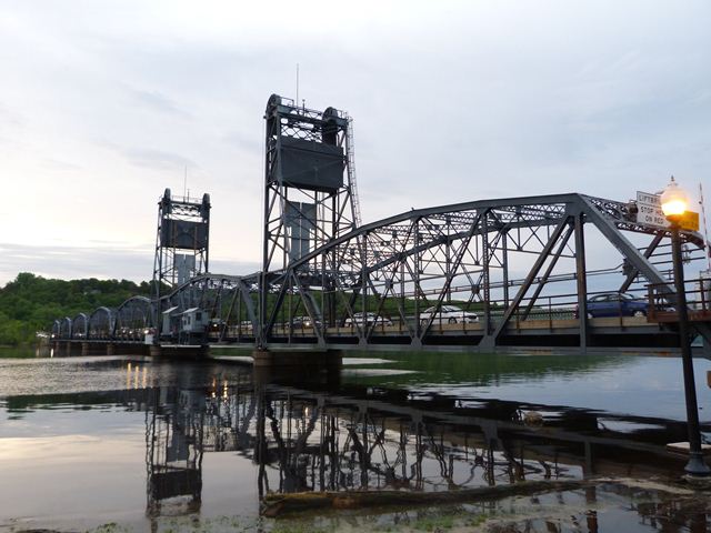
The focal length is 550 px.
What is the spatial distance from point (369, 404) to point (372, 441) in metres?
10.7

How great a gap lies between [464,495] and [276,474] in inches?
232

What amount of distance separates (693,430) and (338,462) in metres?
9.21

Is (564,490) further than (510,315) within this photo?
No

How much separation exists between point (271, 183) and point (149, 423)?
144 feet

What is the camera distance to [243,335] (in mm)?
72312

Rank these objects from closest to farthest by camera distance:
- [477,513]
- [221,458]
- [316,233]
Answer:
[477,513] < [221,458] < [316,233]

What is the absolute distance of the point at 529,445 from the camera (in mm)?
18203

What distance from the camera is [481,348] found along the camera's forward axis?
92.8ft

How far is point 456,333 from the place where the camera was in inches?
1230

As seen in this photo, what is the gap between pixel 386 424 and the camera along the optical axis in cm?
2303

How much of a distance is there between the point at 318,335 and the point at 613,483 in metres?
36.2

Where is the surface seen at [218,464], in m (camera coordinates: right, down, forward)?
(-4.05, 5.85, 16.14)

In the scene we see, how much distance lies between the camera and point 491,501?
10938 mm

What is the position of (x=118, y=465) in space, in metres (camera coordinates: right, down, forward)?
(-6.97, 5.86, 16.08)

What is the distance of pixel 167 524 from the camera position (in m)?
10.5

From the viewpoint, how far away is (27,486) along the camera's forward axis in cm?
1383

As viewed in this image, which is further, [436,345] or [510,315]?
[436,345]

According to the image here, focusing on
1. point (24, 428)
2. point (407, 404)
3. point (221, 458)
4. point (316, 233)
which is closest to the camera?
point (221, 458)

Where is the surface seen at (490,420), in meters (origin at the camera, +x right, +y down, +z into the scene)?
(5.92, 6.74, 23.97)

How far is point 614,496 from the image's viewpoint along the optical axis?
11312 millimetres

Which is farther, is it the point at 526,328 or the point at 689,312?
the point at 526,328

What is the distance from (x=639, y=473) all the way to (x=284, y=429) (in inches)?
517
